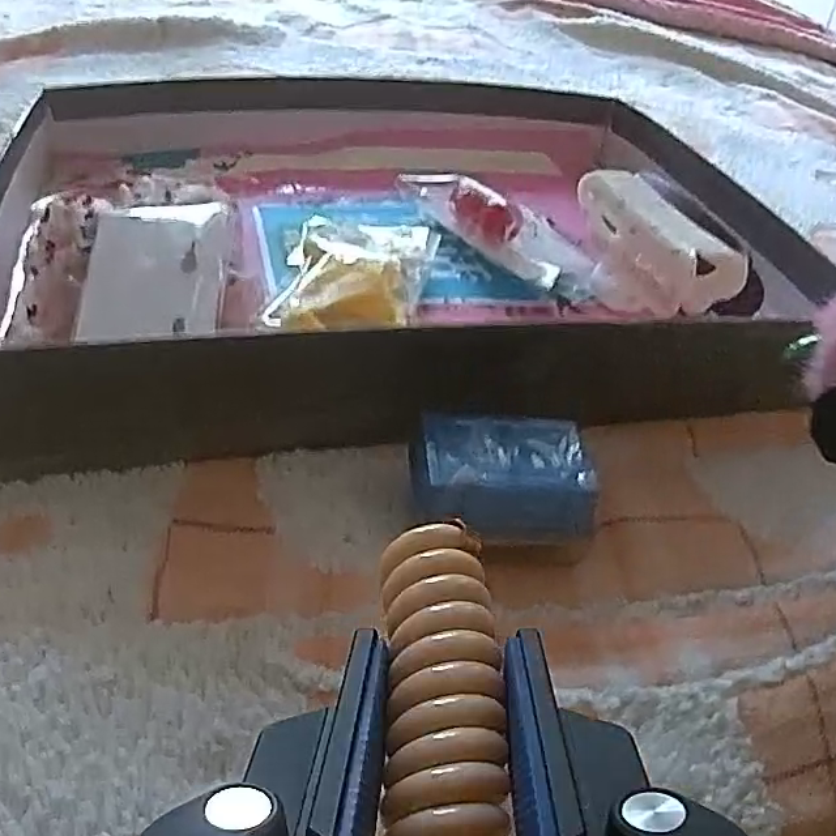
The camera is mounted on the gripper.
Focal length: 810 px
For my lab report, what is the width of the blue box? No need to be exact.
The width across the blue box works out to 4 cm.
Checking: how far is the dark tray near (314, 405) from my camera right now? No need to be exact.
The dark tray near (314, 405) is at a depth of 20 cm.
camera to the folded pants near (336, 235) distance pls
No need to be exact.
I'd need a view that shows the folded pants, and this one doesn't.
